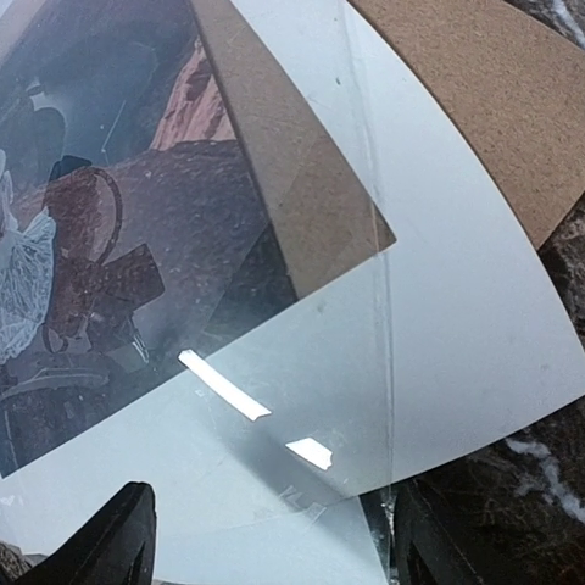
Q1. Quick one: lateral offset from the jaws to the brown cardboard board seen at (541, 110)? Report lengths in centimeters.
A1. right: 5.9 cm

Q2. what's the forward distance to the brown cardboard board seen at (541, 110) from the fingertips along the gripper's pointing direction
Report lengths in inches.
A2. 0.9 in

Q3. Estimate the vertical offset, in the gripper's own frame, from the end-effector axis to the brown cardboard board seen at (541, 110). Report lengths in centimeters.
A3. up: 9.2 cm

